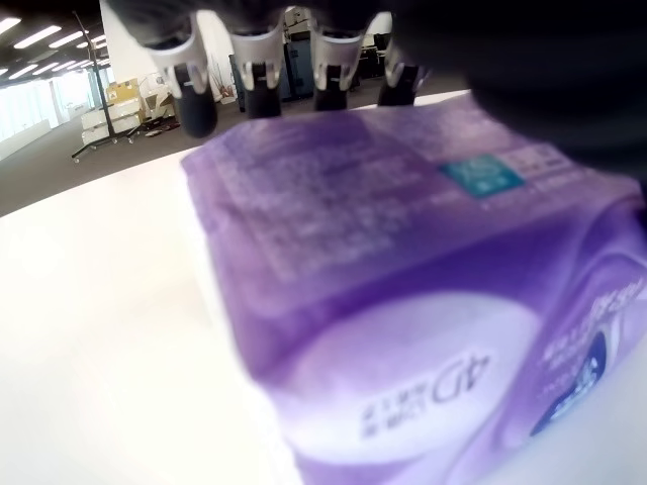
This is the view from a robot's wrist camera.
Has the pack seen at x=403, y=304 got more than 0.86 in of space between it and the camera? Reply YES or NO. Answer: YES
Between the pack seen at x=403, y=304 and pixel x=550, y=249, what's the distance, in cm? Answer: Approximately 2.3 cm.
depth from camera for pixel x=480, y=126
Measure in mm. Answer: 71 mm.
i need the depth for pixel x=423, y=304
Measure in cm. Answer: Close to 4.3 cm.
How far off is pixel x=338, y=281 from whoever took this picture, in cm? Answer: Around 4.4 cm.
